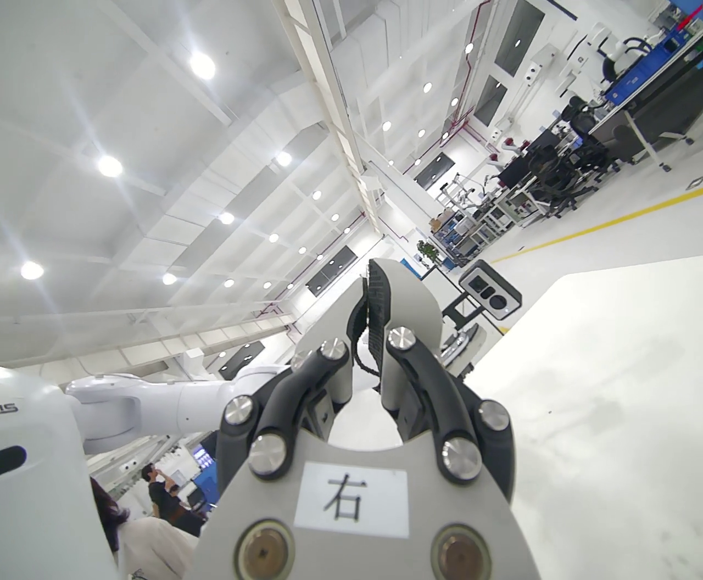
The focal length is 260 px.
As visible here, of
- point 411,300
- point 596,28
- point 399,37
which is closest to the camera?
point 411,300

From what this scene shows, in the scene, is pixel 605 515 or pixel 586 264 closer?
pixel 605 515

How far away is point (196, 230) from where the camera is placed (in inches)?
134.17

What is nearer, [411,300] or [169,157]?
[411,300]

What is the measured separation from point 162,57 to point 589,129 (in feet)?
15.208

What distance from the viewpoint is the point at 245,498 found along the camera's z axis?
0.167 ft

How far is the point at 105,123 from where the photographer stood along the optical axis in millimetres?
1996

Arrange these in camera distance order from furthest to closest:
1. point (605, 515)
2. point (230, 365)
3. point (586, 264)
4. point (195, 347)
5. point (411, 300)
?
point (230, 365), point (195, 347), point (586, 264), point (605, 515), point (411, 300)

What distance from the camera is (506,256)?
424.9 centimetres

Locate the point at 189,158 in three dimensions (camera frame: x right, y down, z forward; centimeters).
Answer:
(-178.0, -131.2, 276.9)

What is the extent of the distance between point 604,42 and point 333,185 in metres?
4.215

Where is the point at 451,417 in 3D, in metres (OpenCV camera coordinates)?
(0.025, 0.035, 0.064)

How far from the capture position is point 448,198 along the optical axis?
233.18 inches

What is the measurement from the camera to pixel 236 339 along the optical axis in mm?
5562

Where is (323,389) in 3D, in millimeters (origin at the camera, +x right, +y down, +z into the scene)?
(-9, 33, 79)

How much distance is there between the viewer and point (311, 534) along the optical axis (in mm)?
46

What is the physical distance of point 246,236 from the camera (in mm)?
4415

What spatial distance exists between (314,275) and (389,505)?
6.026 metres

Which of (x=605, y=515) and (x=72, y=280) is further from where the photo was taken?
(x=72, y=280)

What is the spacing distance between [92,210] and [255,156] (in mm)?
1770

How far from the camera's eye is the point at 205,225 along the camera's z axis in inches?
136.05

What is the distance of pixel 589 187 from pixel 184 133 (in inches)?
199.46

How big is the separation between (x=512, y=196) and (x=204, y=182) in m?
4.737
